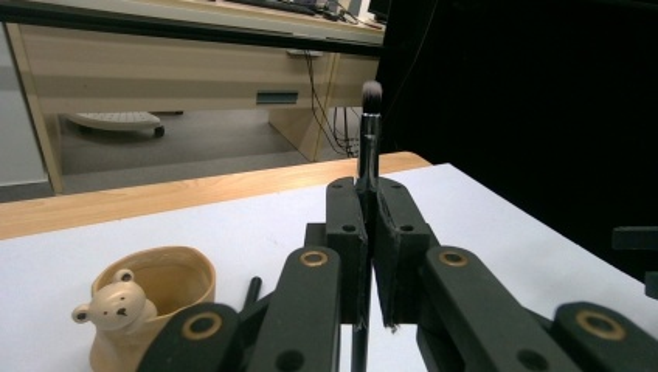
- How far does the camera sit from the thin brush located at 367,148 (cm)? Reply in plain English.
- The estimated depth of the thin brush located at 367,148 from the camera is 10.1 cm.
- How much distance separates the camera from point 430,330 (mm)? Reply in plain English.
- Point 430,330 sits 75 mm from the camera.
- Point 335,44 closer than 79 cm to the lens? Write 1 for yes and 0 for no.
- 0
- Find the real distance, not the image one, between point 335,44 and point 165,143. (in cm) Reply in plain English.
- The actual distance between point 335,44 and point 165,143 is close to 106.8 cm.
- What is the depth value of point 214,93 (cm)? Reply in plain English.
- Along the camera's viewing axis, point 214,93 is 143.7 cm out.
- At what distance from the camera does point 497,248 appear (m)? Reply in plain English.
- In camera coordinates, point 497,248 has a depth of 0.480 m.
